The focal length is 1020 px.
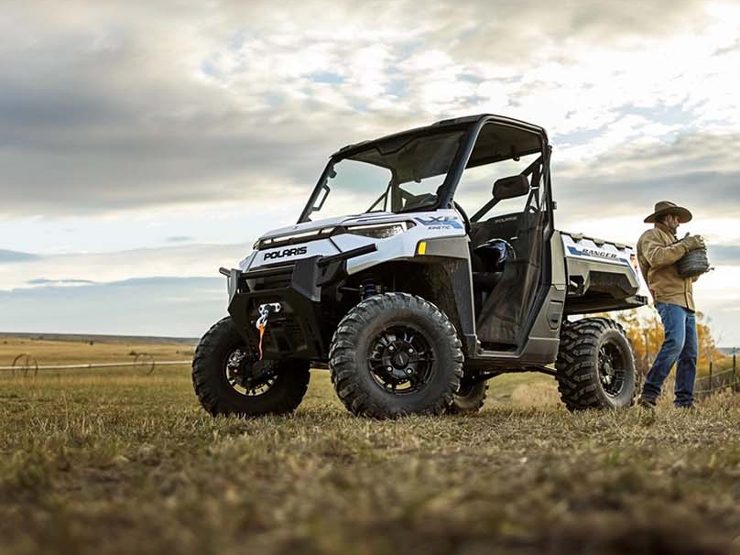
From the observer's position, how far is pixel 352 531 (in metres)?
2.65

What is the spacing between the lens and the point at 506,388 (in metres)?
34.4

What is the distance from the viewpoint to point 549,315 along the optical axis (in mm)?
9993

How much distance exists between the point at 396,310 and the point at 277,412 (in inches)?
78.8

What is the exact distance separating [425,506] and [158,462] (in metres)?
2.21

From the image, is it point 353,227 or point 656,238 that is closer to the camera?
point 353,227

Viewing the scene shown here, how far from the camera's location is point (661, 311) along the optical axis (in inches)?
437

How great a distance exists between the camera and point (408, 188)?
1000 cm

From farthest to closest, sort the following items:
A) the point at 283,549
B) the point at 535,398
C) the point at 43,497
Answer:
the point at 535,398
the point at 43,497
the point at 283,549

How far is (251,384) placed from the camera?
9673 mm

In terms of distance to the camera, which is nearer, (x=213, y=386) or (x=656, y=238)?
(x=213, y=386)

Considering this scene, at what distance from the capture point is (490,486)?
3531mm

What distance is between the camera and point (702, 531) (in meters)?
2.82

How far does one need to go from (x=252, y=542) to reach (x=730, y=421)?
6.14 meters

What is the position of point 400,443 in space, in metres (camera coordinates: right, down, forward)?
(0.17, 0.89, 5.54)

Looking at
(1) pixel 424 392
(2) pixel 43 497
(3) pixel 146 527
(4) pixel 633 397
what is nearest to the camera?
(3) pixel 146 527

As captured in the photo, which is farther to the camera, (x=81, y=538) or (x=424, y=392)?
(x=424, y=392)

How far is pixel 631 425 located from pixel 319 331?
2.68 metres

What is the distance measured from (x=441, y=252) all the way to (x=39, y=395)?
36.0ft

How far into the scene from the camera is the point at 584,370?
1040 cm

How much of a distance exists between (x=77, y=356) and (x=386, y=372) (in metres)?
50.6

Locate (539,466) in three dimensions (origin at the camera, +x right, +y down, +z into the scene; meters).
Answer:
(0.71, 0.79, 4.32)

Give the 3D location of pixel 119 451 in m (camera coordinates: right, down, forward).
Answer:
(-1.23, 0.86, 5.07)
